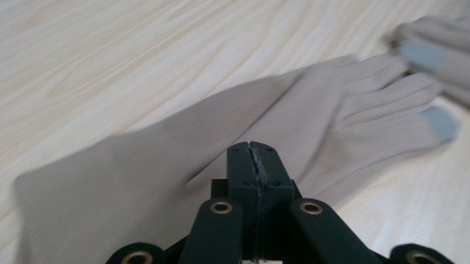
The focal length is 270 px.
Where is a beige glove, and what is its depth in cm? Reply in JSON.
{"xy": [117, 196], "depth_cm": 13.7}
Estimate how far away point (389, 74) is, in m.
0.189
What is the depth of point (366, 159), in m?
0.156
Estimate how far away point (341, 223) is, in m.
0.065
